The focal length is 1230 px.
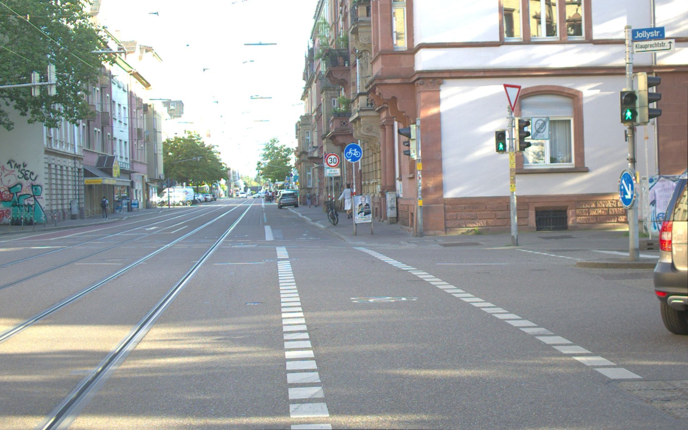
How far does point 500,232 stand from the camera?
36.5m

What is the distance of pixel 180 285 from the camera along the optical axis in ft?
65.9

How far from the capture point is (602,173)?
36.8 meters

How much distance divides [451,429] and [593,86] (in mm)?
30301

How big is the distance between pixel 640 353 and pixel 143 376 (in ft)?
14.2

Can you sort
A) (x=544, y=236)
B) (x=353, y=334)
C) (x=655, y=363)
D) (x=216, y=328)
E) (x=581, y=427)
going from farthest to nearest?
(x=544, y=236) → (x=216, y=328) → (x=353, y=334) → (x=655, y=363) → (x=581, y=427)

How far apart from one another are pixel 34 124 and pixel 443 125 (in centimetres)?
4059

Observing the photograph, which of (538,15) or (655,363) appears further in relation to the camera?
(538,15)

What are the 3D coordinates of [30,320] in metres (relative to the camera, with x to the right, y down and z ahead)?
(-3.84, 1.34, 15.16)

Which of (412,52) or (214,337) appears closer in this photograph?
(214,337)

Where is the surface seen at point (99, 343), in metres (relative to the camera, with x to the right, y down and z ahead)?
(-2.48, 1.35, 12.56)

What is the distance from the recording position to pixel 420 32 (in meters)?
38.1

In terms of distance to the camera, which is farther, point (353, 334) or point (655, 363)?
point (353, 334)

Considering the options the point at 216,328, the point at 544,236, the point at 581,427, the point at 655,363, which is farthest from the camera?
the point at 544,236

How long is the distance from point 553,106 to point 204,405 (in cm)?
2952

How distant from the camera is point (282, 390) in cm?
905

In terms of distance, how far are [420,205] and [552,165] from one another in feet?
16.7

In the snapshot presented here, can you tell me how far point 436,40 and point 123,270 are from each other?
15315 mm

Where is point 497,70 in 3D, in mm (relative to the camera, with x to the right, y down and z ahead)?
(4614, -4117, 36393)

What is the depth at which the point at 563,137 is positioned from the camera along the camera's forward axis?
37315mm

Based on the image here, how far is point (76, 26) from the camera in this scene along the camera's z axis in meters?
62.0

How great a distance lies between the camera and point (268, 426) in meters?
7.78

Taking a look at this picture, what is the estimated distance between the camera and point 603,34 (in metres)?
36.7
